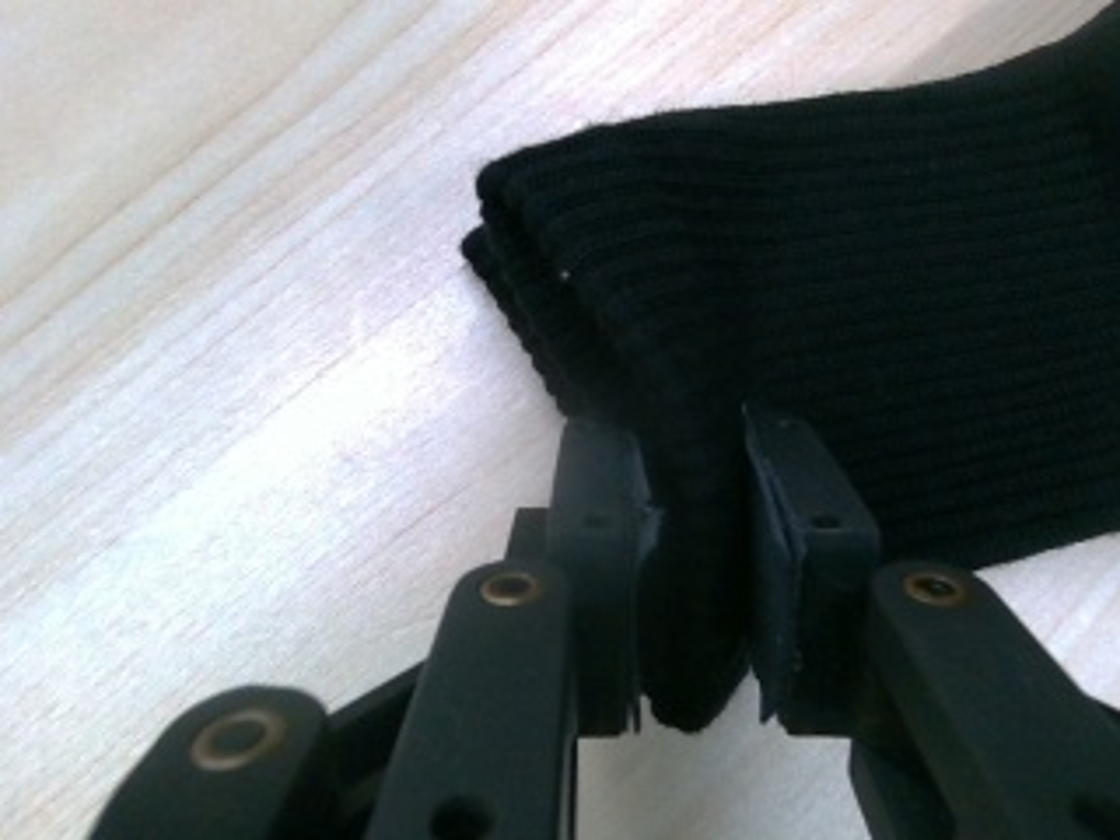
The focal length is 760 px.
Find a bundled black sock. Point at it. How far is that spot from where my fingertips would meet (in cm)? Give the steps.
Where the fingertips would meet: at (674, 470), depth: about 11.4 cm
Bundled black sock: at (1002, 264), depth: about 10.2 cm
Forward = object depth - fingertip depth = 10.2 - 11.4 = -1.2 cm
Right of the fingertips: about 4.3 cm
Down from the fingertips: about -2.8 cm
Straight-line distance = sqrt(forward^2 + right^2 + down^2) = sqrt((-1.2)^2 + 4.3^2 + (-2.8)^2) = 5.3 cm
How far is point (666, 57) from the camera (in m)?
0.121
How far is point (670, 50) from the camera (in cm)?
12.2
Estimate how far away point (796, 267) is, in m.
0.098
